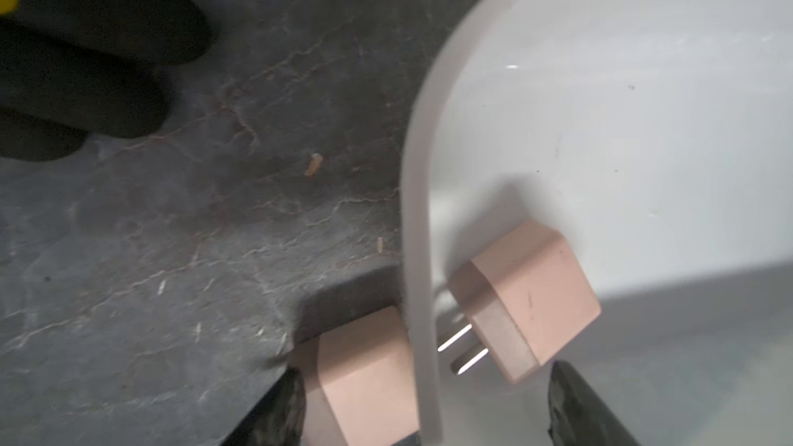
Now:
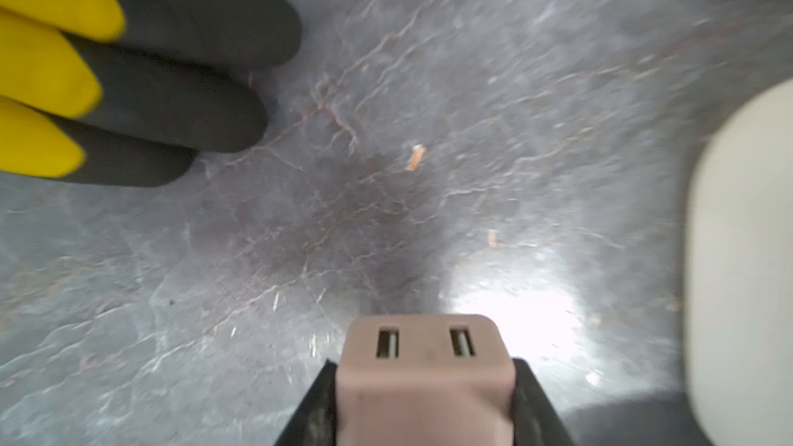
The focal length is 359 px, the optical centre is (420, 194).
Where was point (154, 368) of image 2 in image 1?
[20, 345]
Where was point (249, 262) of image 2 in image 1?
[137, 245]
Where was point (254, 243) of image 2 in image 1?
[144, 228]
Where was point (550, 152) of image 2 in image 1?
[435, 174]
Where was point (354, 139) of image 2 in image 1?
[255, 140]
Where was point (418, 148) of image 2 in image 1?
[316, 156]
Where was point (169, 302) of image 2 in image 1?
[44, 279]
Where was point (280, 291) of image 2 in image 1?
[166, 277]
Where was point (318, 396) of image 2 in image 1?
on the gripper
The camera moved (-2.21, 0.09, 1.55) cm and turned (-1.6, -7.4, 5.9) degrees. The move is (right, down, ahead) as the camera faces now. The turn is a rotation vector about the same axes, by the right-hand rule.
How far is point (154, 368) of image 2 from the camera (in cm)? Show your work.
Same point in image 1: (20, 345)
Lens distortion: small, but non-square pixels can throw off triangulation
Estimated depth ≈ 13.0 cm
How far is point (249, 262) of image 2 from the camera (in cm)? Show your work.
Same point in image 1: (137, 245)
Lens distortion: small
Without the rotation = (137, 245) rotated by (1.6, 7.4, -5.9) degrees = (212, 255)
Disparity in x = 212 - 249 = -37 px
Pixels from centre = 212 - 420 = -208 px
Depth = (focal length · move right - pixels from centre · move ahead) / disparity = (359 · (-2.21) - (-208) · 1.55) / (-37) = (-793.39 - (-322.4)) / (-37) = -470.99 / (-37) = 12.7 cm
